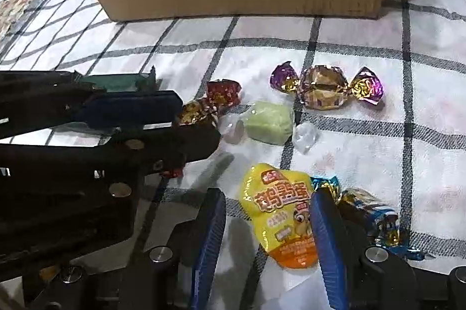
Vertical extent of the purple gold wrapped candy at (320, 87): 19 millimeters
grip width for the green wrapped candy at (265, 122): 25 millimeters
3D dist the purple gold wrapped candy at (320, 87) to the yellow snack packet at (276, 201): 61 millimeters
